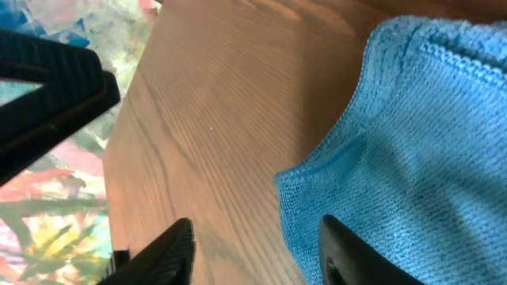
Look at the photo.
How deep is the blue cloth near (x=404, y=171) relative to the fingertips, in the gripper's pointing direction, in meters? approx. 0.035 meters
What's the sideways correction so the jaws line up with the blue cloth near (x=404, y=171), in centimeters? right: 7.4 centimeters
